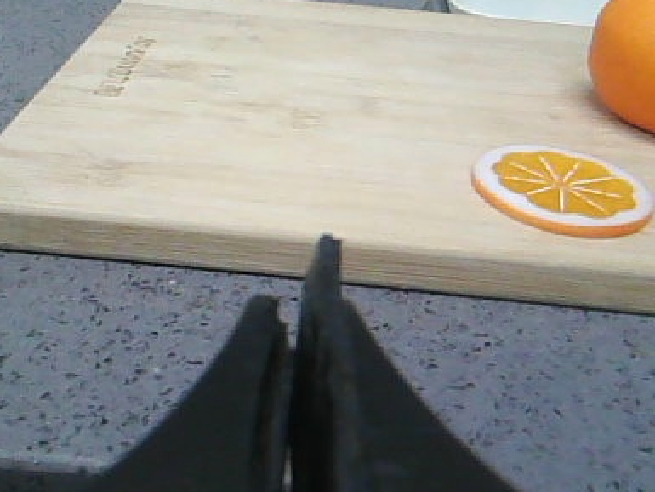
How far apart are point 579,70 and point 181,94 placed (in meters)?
0.188

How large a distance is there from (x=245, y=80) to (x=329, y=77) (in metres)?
0.037

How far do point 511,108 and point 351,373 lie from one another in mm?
269

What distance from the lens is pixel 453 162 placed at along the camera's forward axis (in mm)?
296

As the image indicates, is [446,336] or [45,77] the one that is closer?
[446,336]

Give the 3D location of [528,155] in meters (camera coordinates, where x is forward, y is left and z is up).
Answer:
(0.298, -0.072, 0.032)

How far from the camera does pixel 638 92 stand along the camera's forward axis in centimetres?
32.0

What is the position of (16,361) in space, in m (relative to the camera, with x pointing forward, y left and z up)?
(0.216, 0.079, -0.029)

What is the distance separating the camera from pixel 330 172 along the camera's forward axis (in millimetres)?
282

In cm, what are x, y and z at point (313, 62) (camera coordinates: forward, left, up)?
(37.0, 0.6, 8.3)

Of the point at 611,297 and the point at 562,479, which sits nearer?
the point at 562,479

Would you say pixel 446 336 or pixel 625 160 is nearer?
pixel 446 336

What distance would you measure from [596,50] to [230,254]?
182 mm

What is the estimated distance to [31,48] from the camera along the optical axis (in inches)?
15.71

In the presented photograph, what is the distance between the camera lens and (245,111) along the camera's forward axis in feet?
1.044

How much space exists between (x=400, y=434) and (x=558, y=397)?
15.0cm

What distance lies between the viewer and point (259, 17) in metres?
0.414

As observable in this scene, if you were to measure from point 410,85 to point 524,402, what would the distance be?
17.2 cm

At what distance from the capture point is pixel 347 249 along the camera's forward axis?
25.0 centimetres

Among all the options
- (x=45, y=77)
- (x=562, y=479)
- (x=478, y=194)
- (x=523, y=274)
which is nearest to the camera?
(x=562, y=479)

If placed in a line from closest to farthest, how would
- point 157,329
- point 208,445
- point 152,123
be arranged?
point 208,445 < point 157,329 < point 152,123

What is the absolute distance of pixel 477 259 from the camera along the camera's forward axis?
250 millimetres

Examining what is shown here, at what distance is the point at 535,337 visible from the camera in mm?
243
